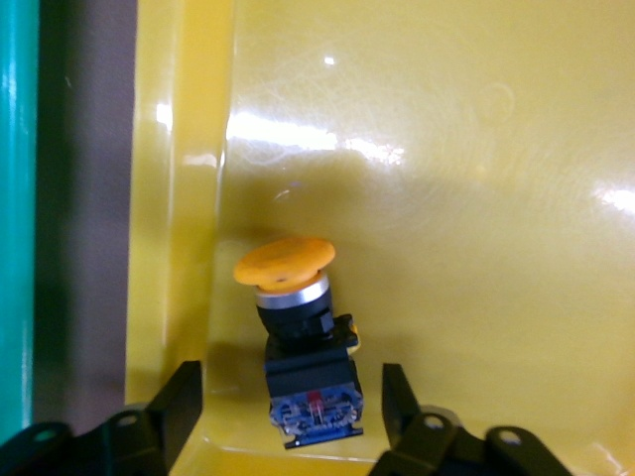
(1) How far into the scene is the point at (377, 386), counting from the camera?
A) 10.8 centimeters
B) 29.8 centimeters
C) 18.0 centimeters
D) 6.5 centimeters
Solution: C
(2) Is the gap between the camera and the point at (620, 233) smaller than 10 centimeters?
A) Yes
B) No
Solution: B
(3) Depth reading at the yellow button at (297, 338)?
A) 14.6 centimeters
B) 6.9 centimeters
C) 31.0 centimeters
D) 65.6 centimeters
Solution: A
